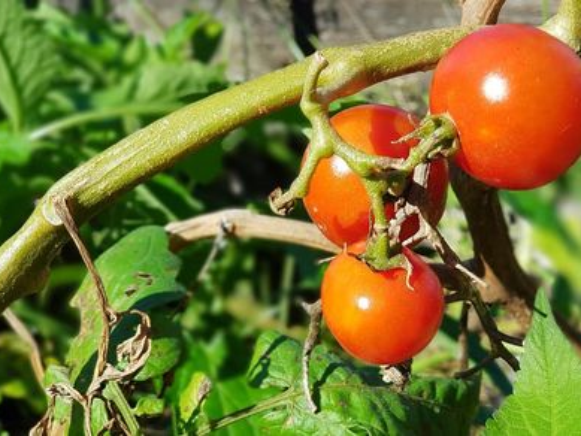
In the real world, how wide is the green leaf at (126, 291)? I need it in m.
Roughly 0.024 m.
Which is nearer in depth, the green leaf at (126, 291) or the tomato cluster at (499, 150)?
The tomato cluster.
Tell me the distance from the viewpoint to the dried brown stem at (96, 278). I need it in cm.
Roughly 37.6 cm.
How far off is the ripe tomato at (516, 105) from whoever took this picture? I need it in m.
Roughly 0.342 m.
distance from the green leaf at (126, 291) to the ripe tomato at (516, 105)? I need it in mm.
Roughly 124 mm.
